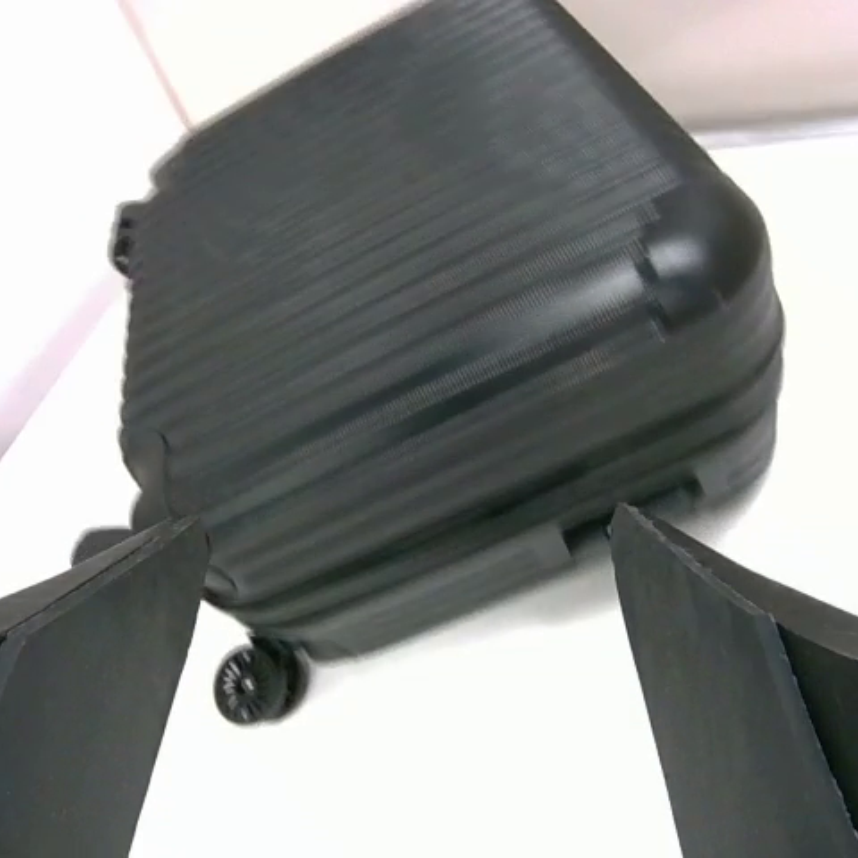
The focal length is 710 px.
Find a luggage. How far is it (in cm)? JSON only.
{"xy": [454, 304], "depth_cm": 33.9}
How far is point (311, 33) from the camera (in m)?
0.793
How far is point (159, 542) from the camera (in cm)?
12.5
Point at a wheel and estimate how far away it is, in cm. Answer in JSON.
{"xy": [260, 680], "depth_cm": 47.2}
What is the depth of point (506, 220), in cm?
36.0
